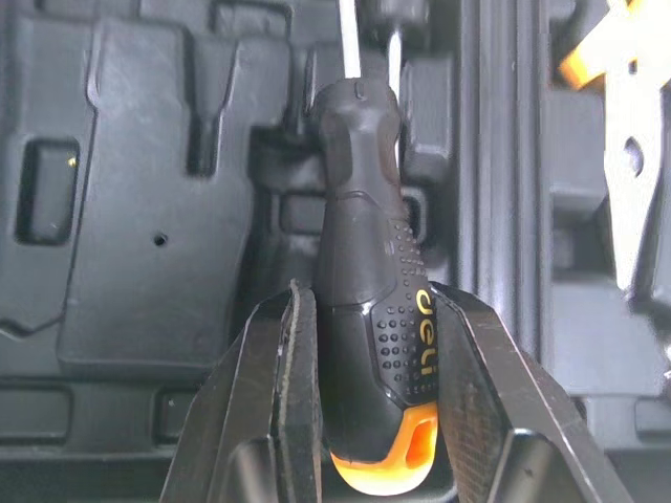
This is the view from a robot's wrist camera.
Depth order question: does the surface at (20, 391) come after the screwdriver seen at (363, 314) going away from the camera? Yes
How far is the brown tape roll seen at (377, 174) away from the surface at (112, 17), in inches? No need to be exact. Not in view
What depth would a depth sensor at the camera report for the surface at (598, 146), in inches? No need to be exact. 5
